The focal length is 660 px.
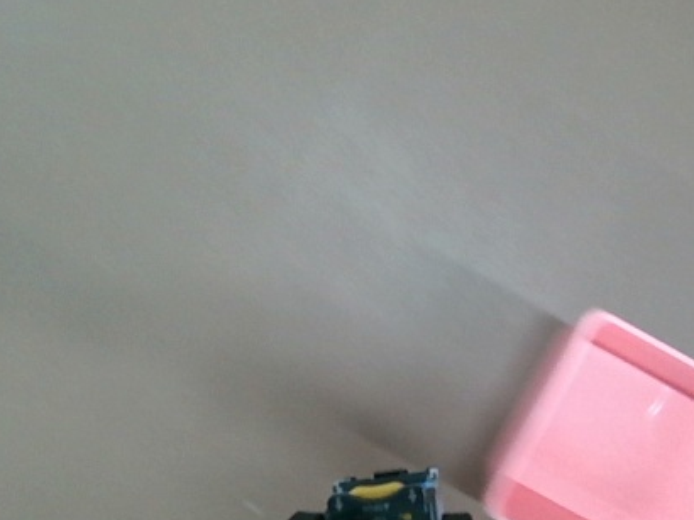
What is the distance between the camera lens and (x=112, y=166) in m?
0.383

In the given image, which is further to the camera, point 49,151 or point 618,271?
point 49,151

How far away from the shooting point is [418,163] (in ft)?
1.213

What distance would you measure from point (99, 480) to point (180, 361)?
8.0cm

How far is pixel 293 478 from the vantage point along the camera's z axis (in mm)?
365

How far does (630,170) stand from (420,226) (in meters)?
0.124

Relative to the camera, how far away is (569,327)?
14.05 inches

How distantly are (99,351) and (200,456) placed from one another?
0.265 ft

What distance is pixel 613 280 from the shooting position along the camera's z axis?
35.7 cm

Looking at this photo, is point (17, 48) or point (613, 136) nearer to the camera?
point (613, 136)

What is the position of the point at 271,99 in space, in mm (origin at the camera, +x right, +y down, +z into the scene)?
(-40, -88, 378)

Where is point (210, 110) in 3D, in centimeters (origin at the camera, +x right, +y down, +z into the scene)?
(-7.4, -8.1, 38.1)

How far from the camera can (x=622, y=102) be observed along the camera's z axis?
0.362 metres

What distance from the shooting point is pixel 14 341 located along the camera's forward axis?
0.382 m

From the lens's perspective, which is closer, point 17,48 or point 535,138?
point 535,138

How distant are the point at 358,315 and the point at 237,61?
0.511 ft

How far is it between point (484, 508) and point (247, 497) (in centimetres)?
13.3

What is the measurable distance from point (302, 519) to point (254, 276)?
229 mm

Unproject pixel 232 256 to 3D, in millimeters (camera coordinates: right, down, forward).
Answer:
(-62, -1, 375)

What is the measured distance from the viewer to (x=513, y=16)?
37.0 cm

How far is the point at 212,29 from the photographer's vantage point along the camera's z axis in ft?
1.258
